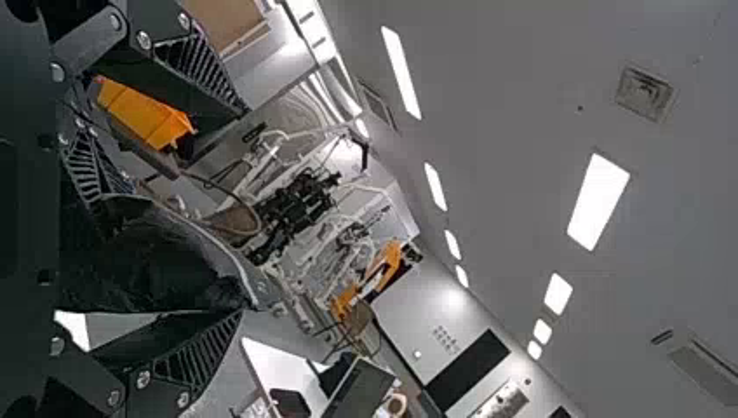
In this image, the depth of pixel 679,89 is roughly 1.84 metres.
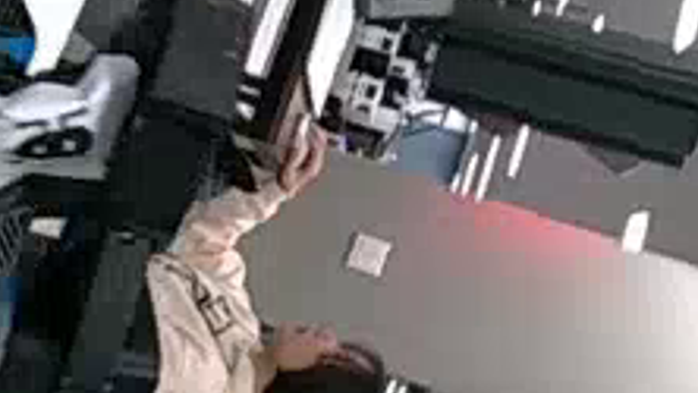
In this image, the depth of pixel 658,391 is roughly 2.26 metres.
